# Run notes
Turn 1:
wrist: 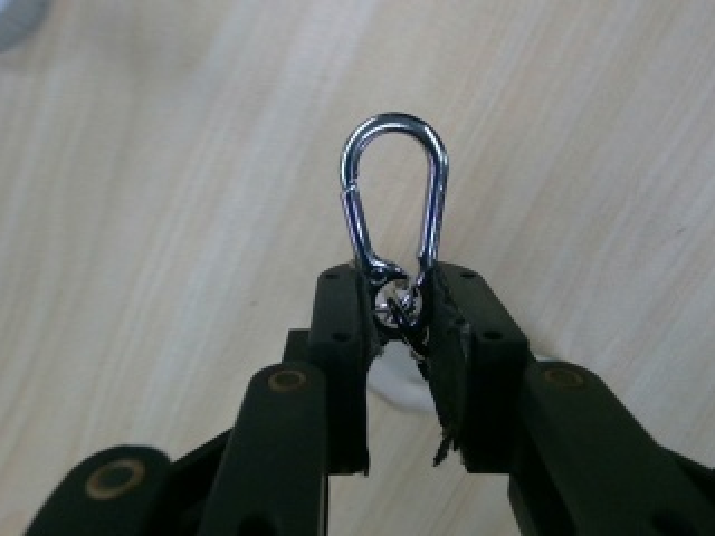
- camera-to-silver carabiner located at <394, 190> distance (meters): 0.175
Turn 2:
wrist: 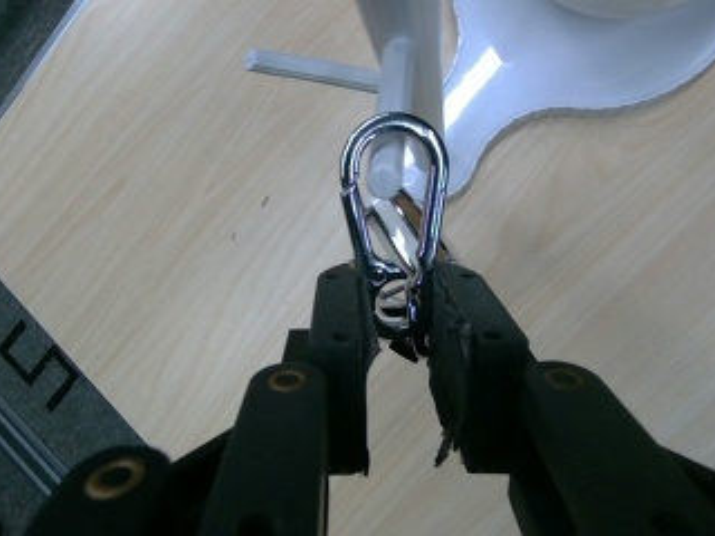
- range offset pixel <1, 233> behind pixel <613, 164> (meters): 0.082
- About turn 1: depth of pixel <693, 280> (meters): 0.171
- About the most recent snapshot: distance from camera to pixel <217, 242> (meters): 0.340
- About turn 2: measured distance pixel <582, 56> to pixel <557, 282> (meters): 0.133
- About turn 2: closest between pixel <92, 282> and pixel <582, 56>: pixel <582, 56>
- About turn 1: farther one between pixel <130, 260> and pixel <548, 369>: pixel <130, 260>
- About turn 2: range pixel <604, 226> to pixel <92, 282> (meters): 0.353
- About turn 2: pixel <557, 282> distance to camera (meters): 0.297
